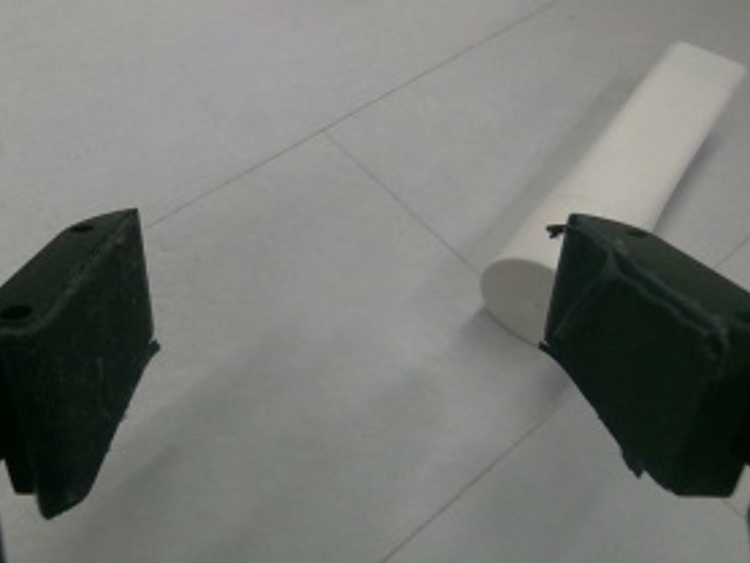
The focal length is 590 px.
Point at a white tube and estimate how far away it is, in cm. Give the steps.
Position in the image: (621, 185)
Opposite edges: (579, 160), (654, 222)
Apparent span = sqrt((654 - 579)^2 + (222 - 160)^2) = 97 px
Real span: about 2.0 cm
Distance = focal length * real span / apparent span = 590 * 2.0 / 97 = 12.2 cm
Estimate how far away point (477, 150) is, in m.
0.158
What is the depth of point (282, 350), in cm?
12.9
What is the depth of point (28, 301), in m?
0.073
